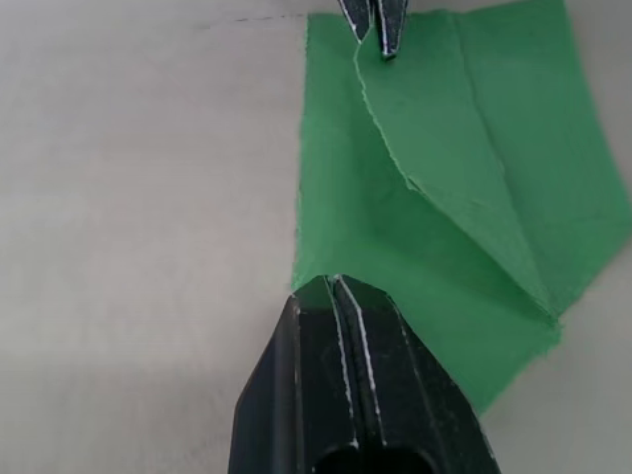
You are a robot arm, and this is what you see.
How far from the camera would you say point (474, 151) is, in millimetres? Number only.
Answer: 124
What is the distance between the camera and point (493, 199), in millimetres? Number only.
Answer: 116
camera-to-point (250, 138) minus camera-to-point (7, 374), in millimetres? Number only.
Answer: 32
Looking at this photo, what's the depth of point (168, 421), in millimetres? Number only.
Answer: 100
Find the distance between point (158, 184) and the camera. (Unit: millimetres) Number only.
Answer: 131
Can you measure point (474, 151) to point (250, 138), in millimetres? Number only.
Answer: 56
